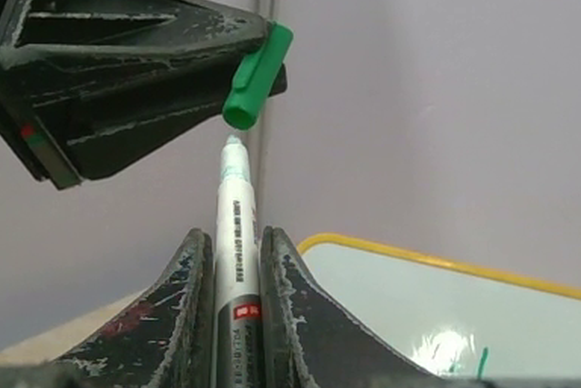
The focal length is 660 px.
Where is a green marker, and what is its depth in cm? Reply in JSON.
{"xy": [262, 62], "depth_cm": 20.9}
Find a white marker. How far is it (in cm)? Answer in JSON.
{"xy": [235, 253], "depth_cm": 12.5}
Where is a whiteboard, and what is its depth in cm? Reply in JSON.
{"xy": [551, 329], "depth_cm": 38.9}
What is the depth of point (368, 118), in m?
0.869
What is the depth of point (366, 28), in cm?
84.7
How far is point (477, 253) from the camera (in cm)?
80.1
